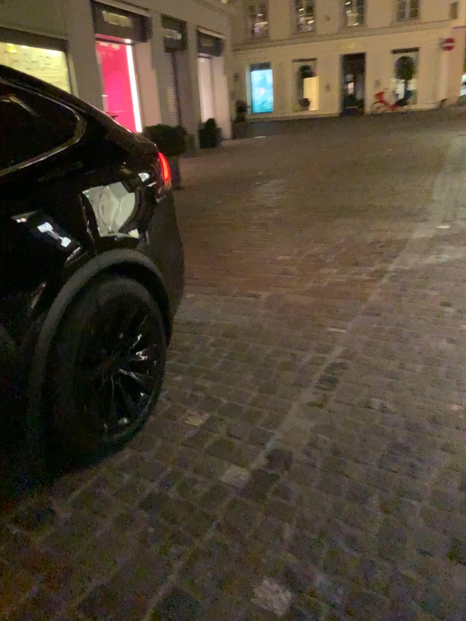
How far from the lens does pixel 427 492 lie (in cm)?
182

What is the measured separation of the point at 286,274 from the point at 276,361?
4.55ft

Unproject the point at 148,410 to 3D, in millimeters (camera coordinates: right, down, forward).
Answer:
(-378, 480, 2330)

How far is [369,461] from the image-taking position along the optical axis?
1.99 m

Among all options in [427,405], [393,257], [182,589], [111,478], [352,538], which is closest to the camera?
[182,589]

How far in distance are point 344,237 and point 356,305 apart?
1621 millimetres

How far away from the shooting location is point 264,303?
353 centimetres

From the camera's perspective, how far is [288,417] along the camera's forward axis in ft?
7.54

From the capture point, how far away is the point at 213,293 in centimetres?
379

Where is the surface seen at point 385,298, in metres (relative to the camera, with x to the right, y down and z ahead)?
(1.03, -0.04, 3.47)

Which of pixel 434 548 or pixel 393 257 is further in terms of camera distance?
pixel 393 257

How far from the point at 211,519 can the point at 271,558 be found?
260mm

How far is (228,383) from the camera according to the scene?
260cm

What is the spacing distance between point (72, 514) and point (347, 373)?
4.72ft

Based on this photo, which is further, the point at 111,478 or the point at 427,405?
the point at 427,405

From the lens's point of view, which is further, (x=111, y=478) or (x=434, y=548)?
(x=111, y=478)

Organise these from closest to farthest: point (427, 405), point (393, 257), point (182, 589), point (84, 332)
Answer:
point (182, 589) < point (84, 332) < point (427, 405) < point (393, 257)

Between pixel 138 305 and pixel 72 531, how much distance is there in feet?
2.85

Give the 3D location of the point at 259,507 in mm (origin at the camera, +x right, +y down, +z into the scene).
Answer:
(97, 713, 1812)

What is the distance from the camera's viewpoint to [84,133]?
2139 mm

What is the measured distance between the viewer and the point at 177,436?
222 cm

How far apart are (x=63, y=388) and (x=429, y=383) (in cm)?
167

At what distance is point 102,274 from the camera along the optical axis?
1.90 m
